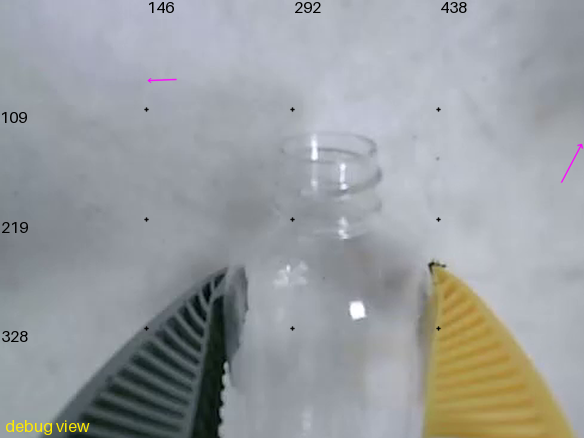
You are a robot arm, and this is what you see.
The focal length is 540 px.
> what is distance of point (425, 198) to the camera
12.3 cm
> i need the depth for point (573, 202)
12.3 cm
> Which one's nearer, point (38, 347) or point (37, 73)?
point (37, 73)
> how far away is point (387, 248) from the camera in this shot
12.5 cm
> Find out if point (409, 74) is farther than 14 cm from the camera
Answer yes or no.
no
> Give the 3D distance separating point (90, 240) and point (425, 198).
7.8 cm
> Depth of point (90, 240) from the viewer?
12.7 cm
